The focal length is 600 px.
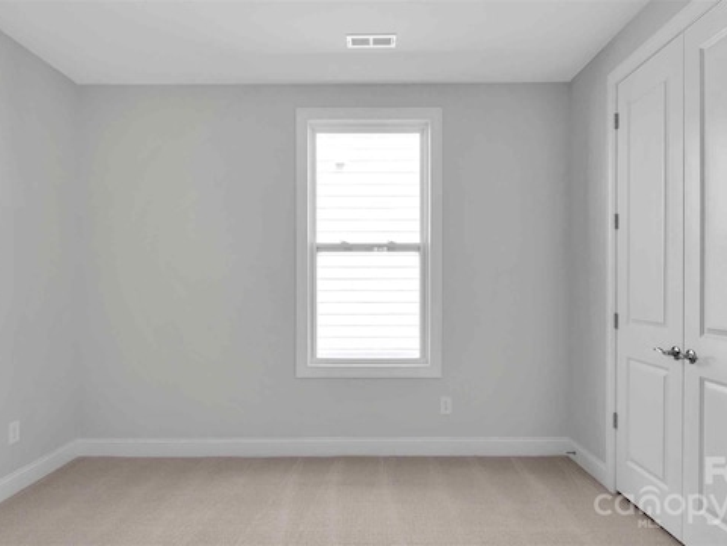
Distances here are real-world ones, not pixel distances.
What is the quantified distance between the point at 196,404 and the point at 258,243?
1.24 meters

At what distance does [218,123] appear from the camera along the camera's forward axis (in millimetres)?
4337

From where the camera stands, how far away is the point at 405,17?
329cm

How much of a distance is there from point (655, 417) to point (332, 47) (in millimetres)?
2779

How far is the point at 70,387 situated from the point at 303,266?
1831mm

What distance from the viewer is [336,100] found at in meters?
4.31

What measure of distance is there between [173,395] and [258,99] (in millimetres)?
2208

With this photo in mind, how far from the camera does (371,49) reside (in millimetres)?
3693

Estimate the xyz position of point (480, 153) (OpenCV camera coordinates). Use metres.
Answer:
(0.85, -0.86, 4.30)

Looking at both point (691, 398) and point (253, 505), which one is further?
point (253, 505)

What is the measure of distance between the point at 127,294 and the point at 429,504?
2554 millimetres

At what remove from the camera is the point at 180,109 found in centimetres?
435

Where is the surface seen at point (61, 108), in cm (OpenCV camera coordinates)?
(-206, -112, 415)

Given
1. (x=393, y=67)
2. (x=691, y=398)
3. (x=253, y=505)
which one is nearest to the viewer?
(x=691, y=398)

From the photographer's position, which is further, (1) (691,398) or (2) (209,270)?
(2) (209,270)

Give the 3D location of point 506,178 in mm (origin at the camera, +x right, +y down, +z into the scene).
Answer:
(1030, -681, 4294)

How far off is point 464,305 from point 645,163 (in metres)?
1.62

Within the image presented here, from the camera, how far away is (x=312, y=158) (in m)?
4.35

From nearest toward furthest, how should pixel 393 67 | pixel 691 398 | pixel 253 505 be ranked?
pixel 691 398
pixel 253 505
pixel 393 67

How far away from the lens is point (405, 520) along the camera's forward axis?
3154 millimetres

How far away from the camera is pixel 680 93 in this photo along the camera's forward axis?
2.76 meters

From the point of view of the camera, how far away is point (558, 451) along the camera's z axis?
425cm
